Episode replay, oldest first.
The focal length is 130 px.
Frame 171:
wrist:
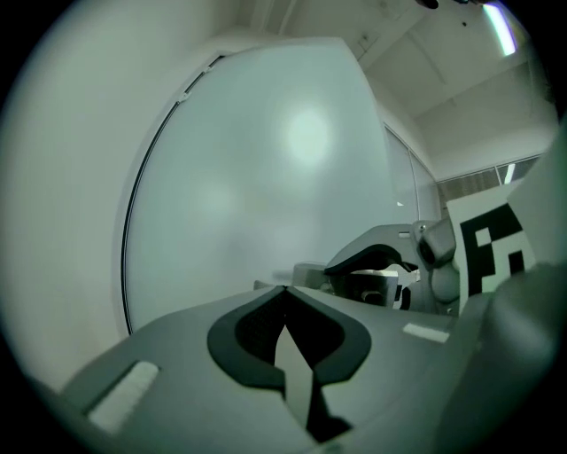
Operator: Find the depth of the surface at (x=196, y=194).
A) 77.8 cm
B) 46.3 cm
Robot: B
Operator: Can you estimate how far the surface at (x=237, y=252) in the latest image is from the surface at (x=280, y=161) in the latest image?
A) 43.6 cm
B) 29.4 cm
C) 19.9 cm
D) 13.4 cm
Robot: A
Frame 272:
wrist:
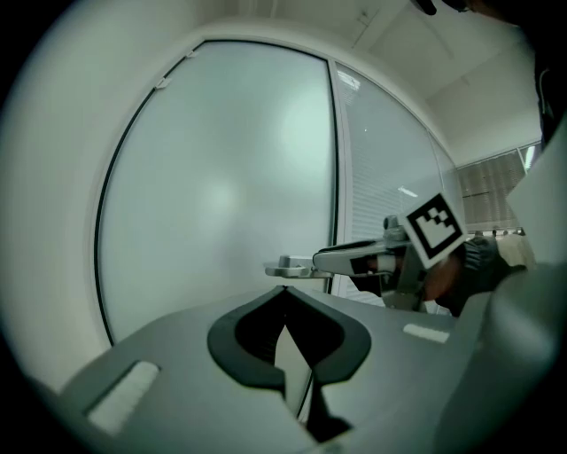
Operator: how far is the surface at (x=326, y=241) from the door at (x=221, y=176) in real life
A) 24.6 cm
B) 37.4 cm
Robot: B
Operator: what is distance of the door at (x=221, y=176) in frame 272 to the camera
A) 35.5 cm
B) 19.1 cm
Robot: A
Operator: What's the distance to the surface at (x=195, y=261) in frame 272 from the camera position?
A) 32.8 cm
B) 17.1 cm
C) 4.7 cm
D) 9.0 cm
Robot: A
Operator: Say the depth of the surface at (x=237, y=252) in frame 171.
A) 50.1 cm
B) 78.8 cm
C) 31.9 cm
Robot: A
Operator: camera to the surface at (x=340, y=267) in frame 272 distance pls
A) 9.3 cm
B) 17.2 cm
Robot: B
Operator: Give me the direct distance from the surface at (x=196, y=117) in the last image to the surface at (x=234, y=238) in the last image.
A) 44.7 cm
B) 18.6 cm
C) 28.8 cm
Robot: A
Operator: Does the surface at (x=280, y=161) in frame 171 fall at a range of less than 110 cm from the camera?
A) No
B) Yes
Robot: B
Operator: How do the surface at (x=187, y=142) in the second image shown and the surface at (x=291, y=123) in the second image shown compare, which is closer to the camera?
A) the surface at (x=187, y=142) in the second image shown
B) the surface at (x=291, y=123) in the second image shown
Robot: A
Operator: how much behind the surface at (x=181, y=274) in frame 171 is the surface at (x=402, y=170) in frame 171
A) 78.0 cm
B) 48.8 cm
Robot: B
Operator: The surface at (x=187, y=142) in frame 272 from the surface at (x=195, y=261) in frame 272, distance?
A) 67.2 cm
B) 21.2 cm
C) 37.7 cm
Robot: C
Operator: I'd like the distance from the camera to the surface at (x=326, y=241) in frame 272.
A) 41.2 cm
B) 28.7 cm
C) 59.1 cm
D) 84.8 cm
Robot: A
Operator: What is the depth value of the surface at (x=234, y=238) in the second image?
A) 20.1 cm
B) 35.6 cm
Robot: B
